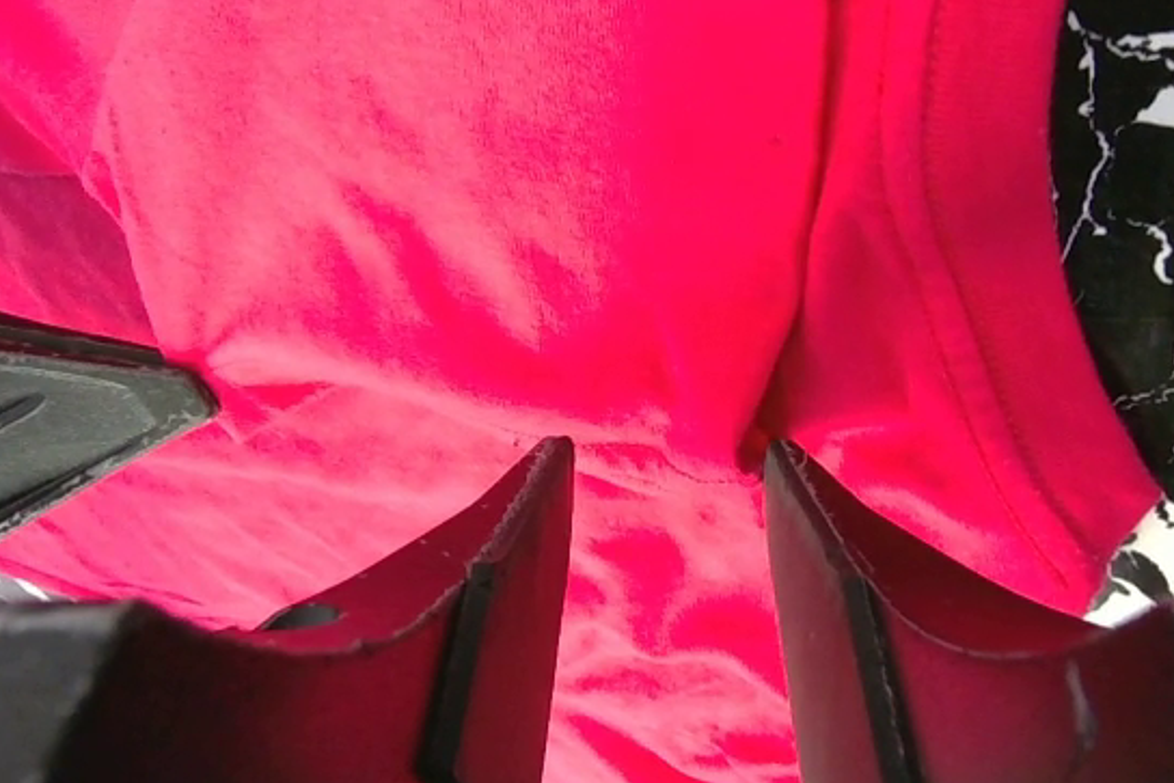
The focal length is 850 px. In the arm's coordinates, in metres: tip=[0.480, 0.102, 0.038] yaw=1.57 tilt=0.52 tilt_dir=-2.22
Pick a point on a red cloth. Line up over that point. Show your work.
Red cloth: at (473, 136)
Going straight down, the gripper lands at: (700, 405)
Offset right in the picture ≈ -0.049 m
Offset up in the picture ≈ 0.045 m
Picture right, in the arm's axes = (cos(yaw), sin(yaw)) = (cos(1.57), sin(1.57)) = (0.001, 1.000)
Picture up, in the arm's axes = (-sin(yaw), cos(yaw)) = (-1.000, 0.001)
Move = offset right × picture right + offset up × picture up = -0.049 × (0.001, 1.000) + 0.045 × (-1.000, 0.001) = (-0.045, -0.049) m
Target = tip + move = (0.480, 0.102) + (-0.045, -0.049) = (0.435, 0.053) m
Length of the move = √((-0.045)² + (-0.049)²) = 0.067 m
Already lined up (within 0.02 m)? 0.067 ≥ 0.02, so no
